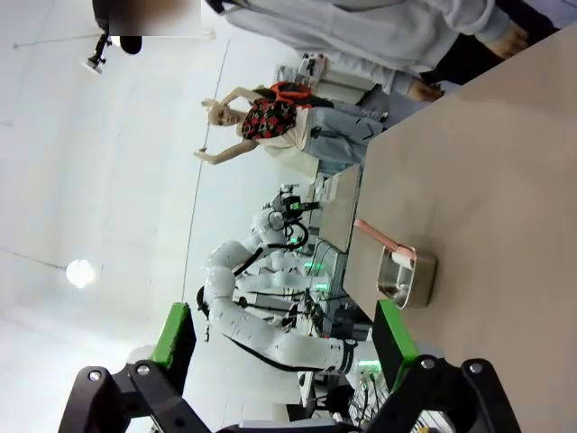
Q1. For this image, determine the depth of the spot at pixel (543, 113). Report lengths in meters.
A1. 0.35

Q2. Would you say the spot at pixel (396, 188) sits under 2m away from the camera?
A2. yep

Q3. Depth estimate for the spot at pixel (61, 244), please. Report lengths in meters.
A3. 3.95

